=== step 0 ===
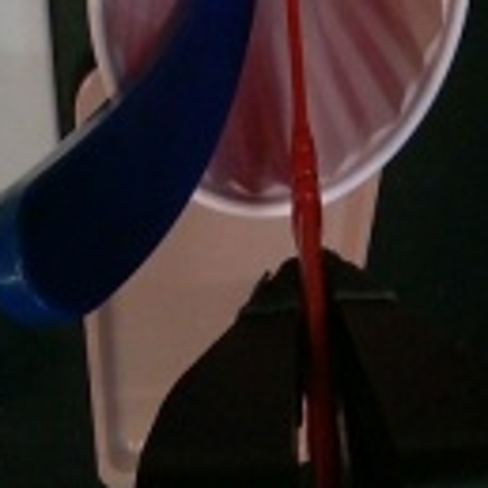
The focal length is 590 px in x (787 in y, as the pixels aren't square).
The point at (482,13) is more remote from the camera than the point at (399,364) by 180 mm.
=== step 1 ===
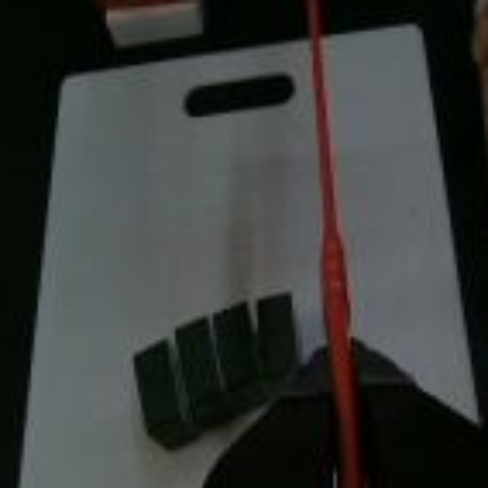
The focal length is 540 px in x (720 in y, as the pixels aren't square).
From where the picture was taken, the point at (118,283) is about 355 mm away.
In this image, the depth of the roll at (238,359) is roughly 284 mm.
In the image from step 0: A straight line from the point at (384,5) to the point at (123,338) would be 202 mm long.
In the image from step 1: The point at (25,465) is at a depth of 324 mm.
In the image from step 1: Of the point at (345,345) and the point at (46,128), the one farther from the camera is the point at (46,128).
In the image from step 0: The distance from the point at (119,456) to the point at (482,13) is 273 mm.
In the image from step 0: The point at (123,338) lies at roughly 322 mm from the camera.
